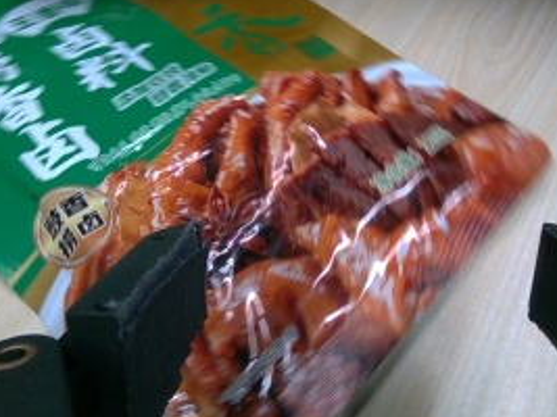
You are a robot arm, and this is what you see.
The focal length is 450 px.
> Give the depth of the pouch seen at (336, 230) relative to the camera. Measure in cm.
~14.6 centimeters
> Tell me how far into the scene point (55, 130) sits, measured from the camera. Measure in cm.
~16.6 centimeters
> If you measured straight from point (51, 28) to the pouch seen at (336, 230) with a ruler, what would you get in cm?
~14.6 centimeters
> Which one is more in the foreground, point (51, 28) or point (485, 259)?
point (485, 259)
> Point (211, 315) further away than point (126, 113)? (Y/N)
N
